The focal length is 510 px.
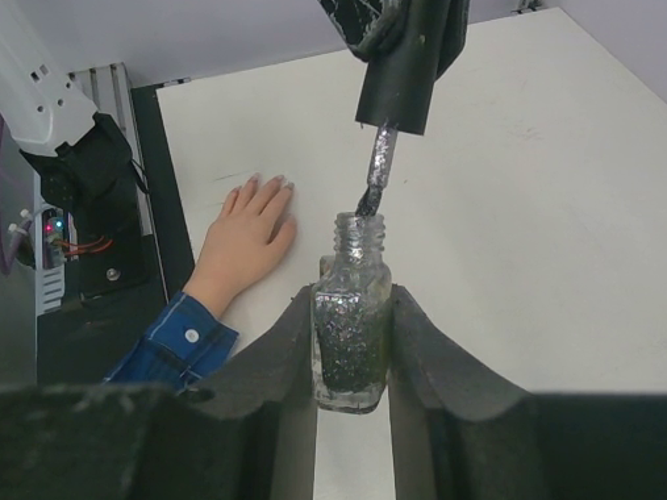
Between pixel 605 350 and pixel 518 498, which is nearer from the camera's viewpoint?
pixel 518 498

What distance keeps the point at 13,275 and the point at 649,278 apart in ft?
2.299

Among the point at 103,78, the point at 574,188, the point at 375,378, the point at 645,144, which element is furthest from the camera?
the point at 103,78

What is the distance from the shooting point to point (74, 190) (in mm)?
502

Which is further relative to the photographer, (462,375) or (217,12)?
(217,12)

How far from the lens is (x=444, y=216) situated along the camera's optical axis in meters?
0.608

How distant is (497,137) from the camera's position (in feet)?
2.248

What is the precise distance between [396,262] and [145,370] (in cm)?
27.7

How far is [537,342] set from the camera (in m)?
0.516

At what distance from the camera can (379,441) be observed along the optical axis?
0.465 metres

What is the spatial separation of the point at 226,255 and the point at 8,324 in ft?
0.759

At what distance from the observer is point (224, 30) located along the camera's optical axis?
2.612ft

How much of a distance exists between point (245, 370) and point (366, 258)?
4.2 cm

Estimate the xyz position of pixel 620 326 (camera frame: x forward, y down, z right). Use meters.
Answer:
(0.523, 0.081, 0.302)

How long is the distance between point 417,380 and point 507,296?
495mm

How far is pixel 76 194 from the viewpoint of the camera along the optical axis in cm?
50.8

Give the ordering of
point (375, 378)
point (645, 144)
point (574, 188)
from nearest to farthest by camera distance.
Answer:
point (375, 378), point (574, 188), point (645, 144)

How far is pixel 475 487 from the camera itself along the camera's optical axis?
0.053 m

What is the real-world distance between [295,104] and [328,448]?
0.467 meters

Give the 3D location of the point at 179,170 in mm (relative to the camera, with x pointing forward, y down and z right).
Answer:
(655, -101, -194)

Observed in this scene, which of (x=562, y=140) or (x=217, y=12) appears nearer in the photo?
(x=562, y=140)

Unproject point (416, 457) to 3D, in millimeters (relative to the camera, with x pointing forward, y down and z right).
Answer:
(83, 33, 13)

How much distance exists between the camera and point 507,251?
57.9 cm
